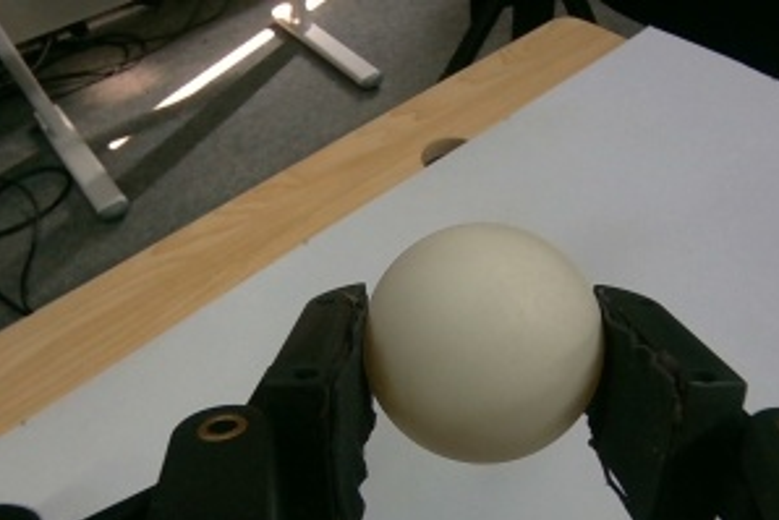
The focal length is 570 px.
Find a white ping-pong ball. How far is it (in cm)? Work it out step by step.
Pixel: (484, 330)
Endpoints: (367, 343), (602, 343)
Apparent size = 602 - 367 = 235 px
Real size ≈ 3.8 cm
Depth = focal length · real size / apparent size = 570 · 3.8 / 235 = 9.2 cm
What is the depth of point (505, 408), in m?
0.085
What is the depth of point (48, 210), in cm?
135.0
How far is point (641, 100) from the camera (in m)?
0.470
